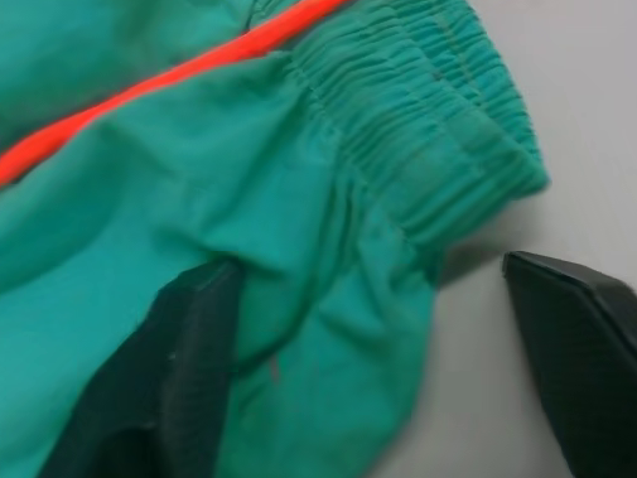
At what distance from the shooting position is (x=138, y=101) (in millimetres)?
96

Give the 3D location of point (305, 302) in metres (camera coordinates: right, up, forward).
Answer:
(-0.002, -0.012, 0.096)

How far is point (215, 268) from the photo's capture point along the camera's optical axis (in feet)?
0.30

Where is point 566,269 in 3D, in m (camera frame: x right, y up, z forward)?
(0.041, -0.005, 0.082)

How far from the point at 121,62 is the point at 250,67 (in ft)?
0.09

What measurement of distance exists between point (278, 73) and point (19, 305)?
72mm

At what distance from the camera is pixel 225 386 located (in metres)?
0.09

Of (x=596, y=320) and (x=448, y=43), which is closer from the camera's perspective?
(x=596, y=320)

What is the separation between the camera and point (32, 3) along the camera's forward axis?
0.10 meters

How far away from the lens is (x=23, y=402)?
88 millimetres

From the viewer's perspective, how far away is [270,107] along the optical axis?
0.10m

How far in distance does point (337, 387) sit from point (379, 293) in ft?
0.06

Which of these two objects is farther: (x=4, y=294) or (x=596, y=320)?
(x=4, y=294)

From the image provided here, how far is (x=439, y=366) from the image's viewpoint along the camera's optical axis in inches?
3.80

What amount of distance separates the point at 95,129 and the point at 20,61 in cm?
2.1

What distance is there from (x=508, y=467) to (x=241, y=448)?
48 millimetres

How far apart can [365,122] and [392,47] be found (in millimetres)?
17

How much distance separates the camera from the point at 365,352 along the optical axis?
0.09 meters

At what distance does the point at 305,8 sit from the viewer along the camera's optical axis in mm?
100

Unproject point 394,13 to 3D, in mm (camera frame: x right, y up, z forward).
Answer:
(15, 46, 100)
